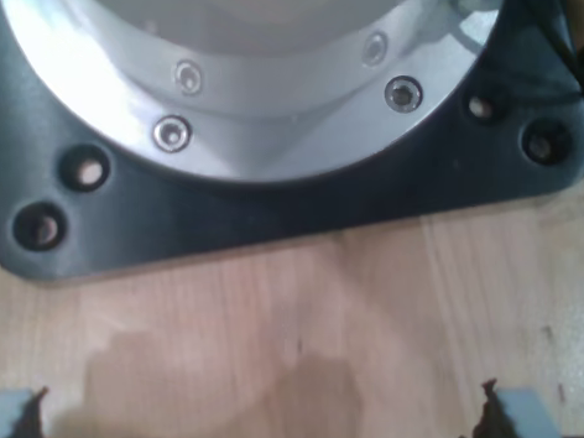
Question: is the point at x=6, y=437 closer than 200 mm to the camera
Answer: Yes.

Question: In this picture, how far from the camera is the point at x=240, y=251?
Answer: 180 mm.

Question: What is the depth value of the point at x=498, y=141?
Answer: 180 mm.

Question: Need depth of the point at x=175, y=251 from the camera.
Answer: 175 mm.

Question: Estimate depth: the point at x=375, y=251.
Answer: 181 mm.

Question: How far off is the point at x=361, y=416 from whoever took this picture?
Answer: 177 mm.

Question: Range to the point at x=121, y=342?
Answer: 177 mm.

